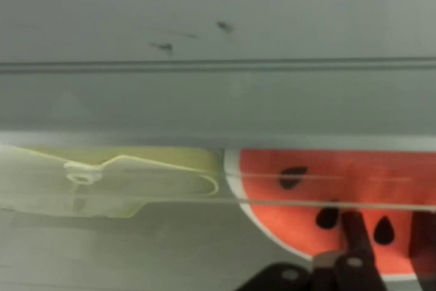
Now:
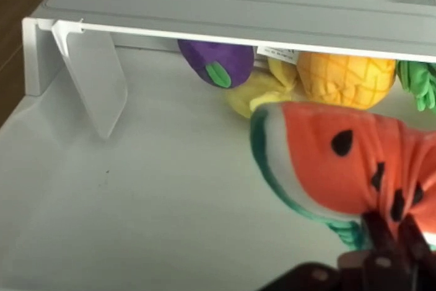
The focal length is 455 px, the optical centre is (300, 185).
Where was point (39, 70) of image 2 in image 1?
out of view
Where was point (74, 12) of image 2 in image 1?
out of view
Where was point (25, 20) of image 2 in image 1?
out of view
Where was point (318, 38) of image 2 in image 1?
out of view
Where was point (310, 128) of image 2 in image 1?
moved
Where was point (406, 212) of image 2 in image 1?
moved
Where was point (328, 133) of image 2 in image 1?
moved
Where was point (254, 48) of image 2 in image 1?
out of view
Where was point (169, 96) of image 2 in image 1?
out of view
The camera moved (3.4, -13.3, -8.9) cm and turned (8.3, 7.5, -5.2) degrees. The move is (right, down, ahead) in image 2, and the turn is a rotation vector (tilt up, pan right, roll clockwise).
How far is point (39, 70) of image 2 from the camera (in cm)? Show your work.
Match in image 1: out of view, so can't triangulate
Depth by eye ≈ 44.6 cm
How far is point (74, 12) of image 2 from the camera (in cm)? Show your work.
Match in image 1: out of view, so can't triangulate
Depth by eye ≈ 41.6 cm
